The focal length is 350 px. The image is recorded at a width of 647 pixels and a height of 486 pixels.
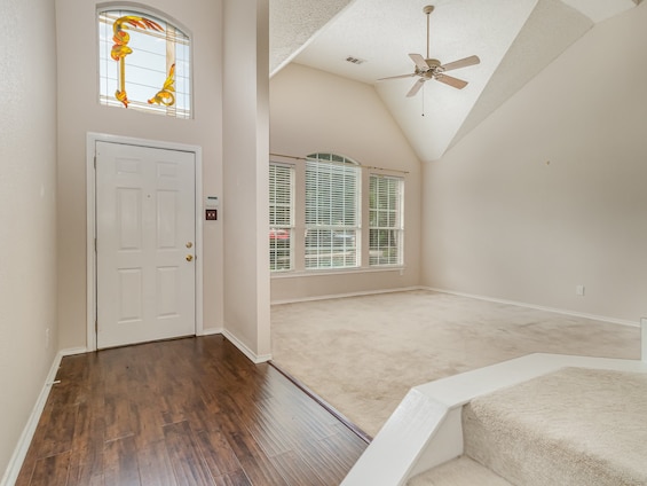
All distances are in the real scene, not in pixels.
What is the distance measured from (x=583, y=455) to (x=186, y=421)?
6.80 ft

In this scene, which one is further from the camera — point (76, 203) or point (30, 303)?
point (76, 203)

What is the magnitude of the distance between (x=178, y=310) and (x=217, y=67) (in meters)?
2.79

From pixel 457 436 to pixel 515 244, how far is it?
508 centimetres

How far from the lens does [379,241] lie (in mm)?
7010

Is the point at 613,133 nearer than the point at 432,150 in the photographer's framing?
Yes

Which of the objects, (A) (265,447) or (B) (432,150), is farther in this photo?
(B) (432,150)

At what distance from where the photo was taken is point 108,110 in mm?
3511

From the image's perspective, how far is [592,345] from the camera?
3.62m

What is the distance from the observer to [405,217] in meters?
7.27

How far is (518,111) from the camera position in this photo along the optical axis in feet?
18.1

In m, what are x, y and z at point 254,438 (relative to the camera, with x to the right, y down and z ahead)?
(-0.40, 1.13, 2.01)

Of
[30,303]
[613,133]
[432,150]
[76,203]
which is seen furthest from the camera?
[432,150]

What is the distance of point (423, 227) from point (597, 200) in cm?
320

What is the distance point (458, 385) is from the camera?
1479mm

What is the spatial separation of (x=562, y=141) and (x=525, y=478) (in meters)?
5.27

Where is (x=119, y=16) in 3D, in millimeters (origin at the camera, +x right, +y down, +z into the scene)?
(-2140, -2378, 3678)

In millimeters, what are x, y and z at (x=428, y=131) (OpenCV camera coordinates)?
(2020, -2136, 6598)

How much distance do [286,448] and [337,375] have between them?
101cm

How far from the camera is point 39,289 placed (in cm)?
245

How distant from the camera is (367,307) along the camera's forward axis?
554 cm

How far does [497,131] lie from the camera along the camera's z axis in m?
5.85

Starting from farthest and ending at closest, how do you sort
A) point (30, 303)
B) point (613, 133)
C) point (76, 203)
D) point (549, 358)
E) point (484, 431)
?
point (613, 133) → point (76, 203) → point (30, 303) → point (549, 358) → point (484, 431)
